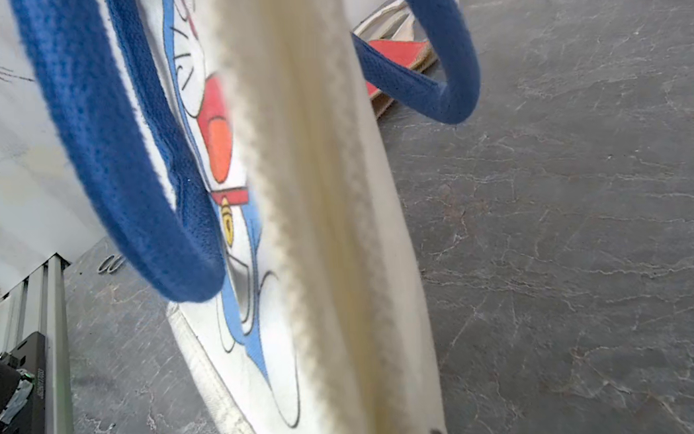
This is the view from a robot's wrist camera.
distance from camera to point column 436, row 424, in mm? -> 80 mm
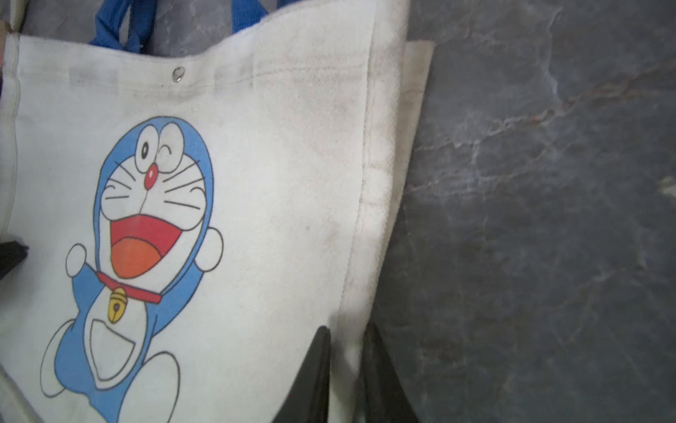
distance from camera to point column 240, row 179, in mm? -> 123 mm
